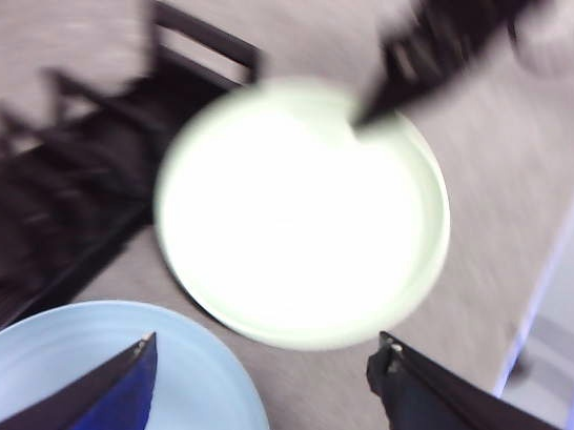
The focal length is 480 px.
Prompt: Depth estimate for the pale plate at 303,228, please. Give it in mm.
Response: Roughly 365 mm

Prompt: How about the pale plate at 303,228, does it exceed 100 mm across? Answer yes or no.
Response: Yes

